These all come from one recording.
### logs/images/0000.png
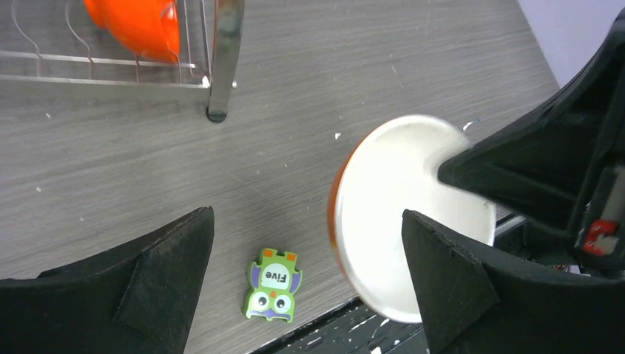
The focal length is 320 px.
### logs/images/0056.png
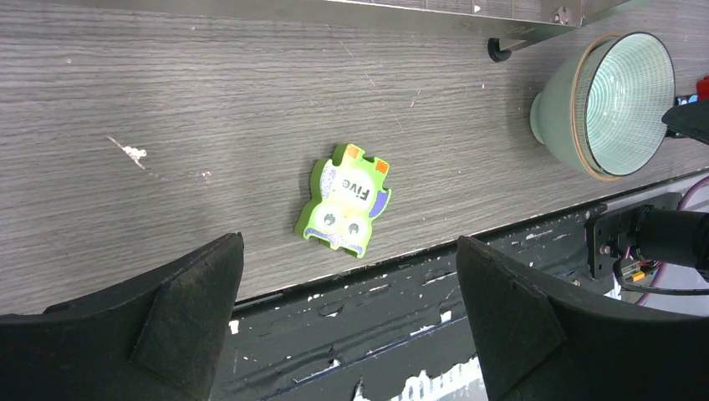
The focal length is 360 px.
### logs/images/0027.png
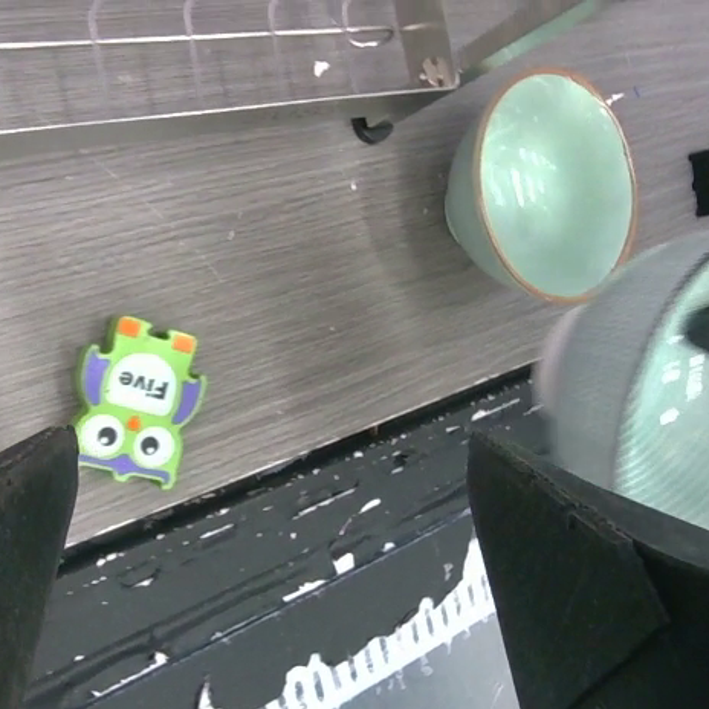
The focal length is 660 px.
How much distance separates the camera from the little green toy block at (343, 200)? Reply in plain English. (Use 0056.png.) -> The little green toy block at (343, 200) appears at a camera distance of 23.8 cm.
